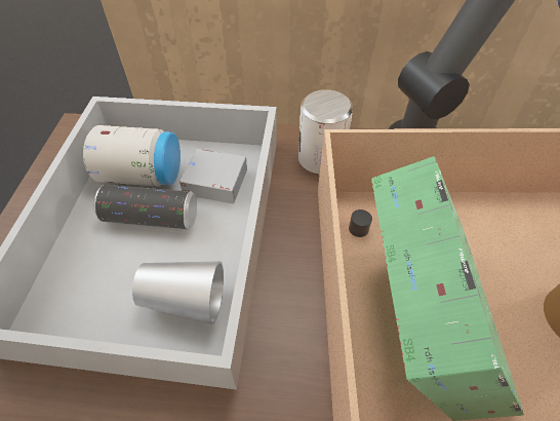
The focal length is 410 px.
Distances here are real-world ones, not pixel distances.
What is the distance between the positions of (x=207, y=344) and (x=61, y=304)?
0.654 ft

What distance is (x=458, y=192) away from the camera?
626mm

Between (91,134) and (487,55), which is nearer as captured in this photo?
(91,134)

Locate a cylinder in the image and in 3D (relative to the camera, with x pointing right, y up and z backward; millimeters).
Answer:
(360, 223), at (108, -17, -556)

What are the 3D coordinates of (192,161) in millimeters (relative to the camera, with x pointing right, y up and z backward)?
(-135, 75, -624)

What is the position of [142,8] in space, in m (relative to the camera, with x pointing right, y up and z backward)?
(-0.300, 0.437, -0.883)

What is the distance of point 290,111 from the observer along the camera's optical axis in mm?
1067

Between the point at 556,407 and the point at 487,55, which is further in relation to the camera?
the point at 487,55

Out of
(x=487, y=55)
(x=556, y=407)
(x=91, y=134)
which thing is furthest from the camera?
(x=487, y=55)

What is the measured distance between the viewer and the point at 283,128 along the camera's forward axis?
72.0cm

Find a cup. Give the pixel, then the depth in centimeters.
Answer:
(181, 289), 45.2 centimeters

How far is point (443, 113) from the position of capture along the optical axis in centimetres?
58.9

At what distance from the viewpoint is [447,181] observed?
1.991 feet

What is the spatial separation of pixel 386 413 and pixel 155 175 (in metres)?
0.422

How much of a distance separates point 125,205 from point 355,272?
320mm

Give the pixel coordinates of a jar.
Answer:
(131,155)

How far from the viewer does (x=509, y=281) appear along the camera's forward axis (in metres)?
0.533

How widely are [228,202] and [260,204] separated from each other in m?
0.099

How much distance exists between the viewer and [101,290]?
1.715 ft

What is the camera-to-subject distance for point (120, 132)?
1.912 ft

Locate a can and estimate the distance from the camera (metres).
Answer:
[317,119], 0.569 metres
